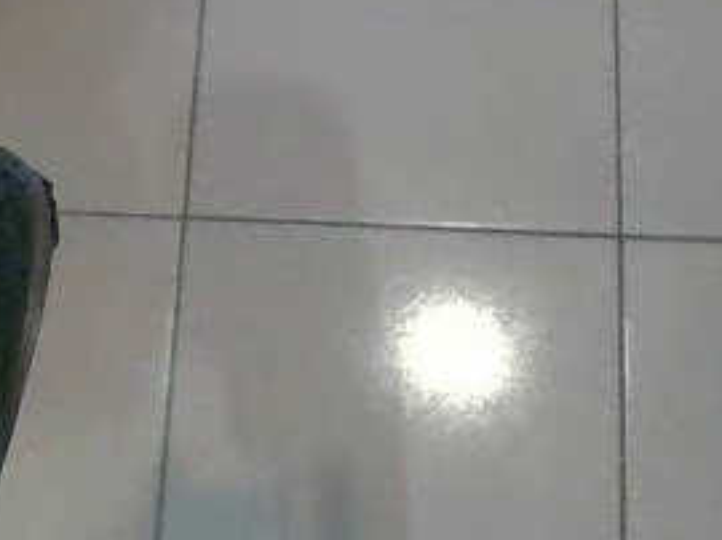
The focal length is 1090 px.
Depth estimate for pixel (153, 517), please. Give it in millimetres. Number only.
672

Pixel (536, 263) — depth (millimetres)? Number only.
689

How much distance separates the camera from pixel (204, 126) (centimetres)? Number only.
70.5

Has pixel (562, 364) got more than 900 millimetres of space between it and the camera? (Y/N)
N

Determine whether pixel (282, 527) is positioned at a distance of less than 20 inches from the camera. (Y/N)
N

